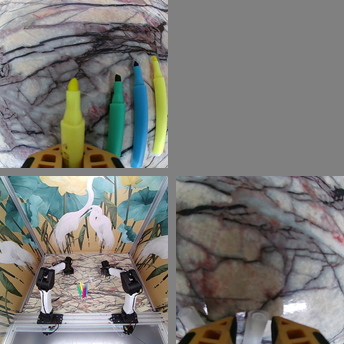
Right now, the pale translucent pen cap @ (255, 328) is 1 cm from the gripper tips.
